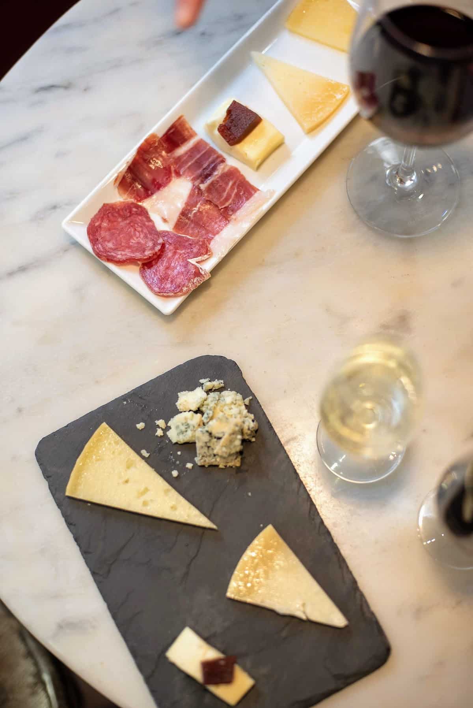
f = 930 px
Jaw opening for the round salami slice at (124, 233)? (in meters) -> 0.054 meters
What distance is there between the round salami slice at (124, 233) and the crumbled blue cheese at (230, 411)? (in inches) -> Looks like 6.0 inches.
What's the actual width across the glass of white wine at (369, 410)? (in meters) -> Something like 0.060 meters.
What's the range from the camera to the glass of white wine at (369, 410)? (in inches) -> That's 22.8 inches.
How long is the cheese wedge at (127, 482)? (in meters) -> It measures roughly 0.102 meters.
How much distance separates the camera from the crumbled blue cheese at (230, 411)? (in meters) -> Looks like 0.614 meters.
